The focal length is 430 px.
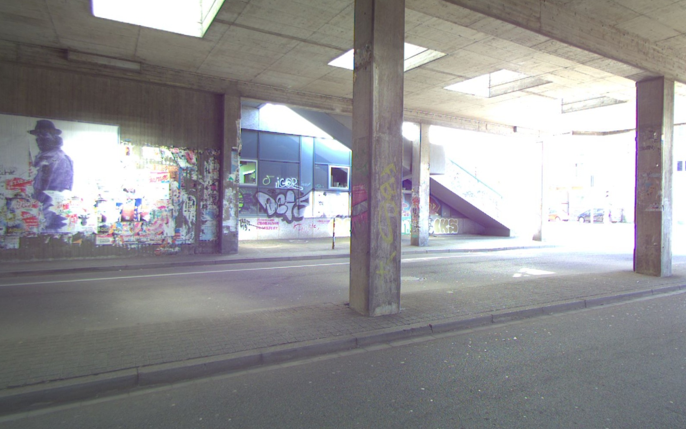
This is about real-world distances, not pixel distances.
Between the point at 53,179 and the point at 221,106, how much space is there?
4430 mm

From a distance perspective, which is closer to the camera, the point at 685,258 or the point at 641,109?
the point at 641,109

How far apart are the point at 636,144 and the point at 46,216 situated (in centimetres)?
1372

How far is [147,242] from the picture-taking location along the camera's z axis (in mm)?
11814

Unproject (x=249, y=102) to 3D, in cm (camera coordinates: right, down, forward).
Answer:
(-351, -406, 1630)

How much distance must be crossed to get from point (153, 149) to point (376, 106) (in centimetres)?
859

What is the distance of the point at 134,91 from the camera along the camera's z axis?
11.5 m

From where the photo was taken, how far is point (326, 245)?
565 inches

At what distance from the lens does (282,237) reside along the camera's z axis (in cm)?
1681

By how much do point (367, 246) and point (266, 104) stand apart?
12.6 metres

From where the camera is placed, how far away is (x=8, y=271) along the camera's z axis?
945 centimetres

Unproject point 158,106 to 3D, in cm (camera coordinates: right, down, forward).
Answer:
(-496, -280, 1178)

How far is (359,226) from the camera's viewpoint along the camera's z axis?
210 inches

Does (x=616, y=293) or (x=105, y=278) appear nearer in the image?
(x=616, y=293)

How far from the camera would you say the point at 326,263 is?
35.6ft

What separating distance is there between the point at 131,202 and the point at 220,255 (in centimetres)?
269

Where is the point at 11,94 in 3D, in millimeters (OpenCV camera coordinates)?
(-7705, -2690, 10371)

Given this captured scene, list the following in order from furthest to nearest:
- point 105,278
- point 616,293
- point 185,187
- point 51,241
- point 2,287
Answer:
1. point 185,187
2. point 51,241
3. point 105,278
4. point 2,287
5. point 616,293

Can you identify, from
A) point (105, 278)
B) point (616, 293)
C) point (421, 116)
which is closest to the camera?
point (616, 293)

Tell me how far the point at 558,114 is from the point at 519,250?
218 inches

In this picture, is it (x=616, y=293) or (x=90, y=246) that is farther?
(x=90, y=246)

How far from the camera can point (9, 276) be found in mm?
8946

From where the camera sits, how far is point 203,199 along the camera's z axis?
40.8 ft
